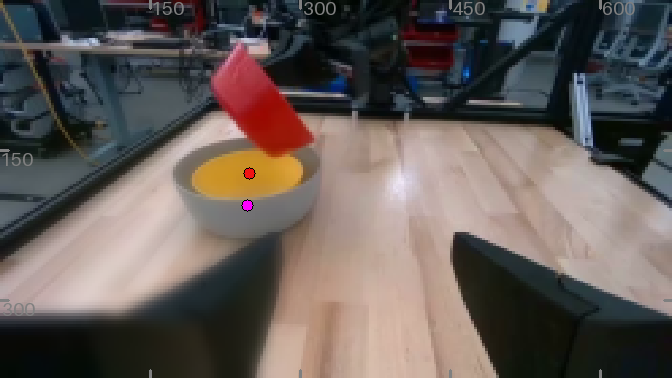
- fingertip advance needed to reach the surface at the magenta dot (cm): 19
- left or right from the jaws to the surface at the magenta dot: left
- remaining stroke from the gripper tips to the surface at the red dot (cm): 30
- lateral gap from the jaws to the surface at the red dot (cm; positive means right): -12
